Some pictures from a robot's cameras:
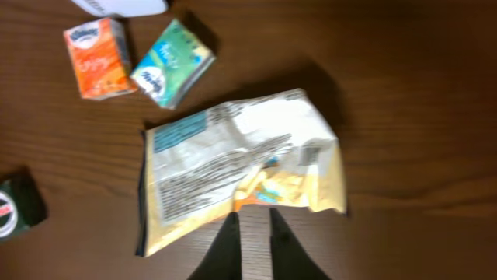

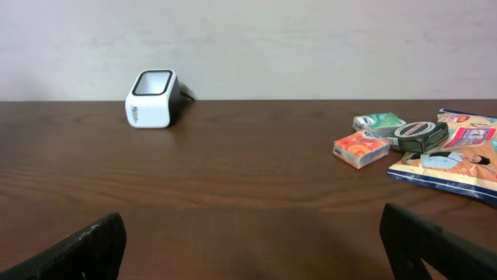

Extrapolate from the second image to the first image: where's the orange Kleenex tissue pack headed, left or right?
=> Left
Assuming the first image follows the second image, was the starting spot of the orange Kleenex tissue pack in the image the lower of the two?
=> Yes
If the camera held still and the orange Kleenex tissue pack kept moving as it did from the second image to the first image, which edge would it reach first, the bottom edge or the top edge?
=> The top edge
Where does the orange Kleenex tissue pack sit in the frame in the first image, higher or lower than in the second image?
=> Higher
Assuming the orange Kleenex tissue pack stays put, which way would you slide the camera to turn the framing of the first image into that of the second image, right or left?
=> Left
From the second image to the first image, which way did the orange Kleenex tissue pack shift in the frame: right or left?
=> Left
